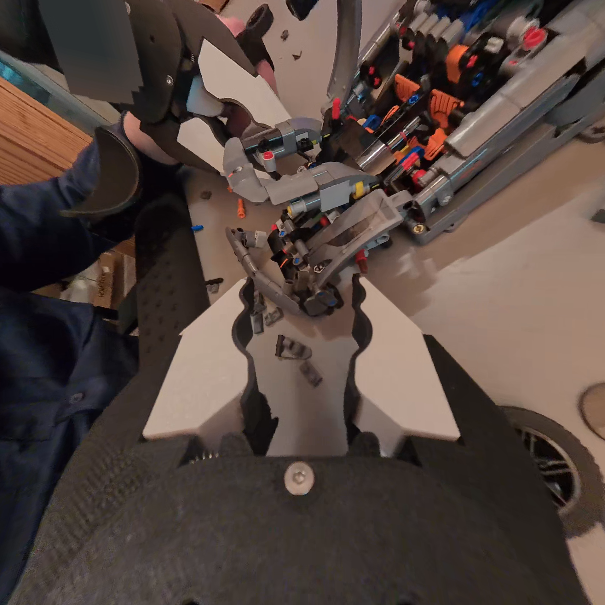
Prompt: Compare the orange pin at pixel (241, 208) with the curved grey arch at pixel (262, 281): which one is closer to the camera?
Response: the curved grey arch

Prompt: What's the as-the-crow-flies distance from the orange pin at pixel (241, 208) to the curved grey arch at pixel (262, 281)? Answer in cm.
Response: 11.3 cm

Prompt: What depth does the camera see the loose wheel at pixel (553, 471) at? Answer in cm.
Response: 9.2 cm

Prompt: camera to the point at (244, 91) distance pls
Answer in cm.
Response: 17.9 cm

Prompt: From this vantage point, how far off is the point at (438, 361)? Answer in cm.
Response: 8.1 cm

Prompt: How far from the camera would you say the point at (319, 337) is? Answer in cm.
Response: 17.8 cm

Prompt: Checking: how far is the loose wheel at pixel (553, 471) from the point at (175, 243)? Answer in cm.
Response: 33.6 cm

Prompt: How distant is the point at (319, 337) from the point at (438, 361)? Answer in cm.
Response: 10.2 cm

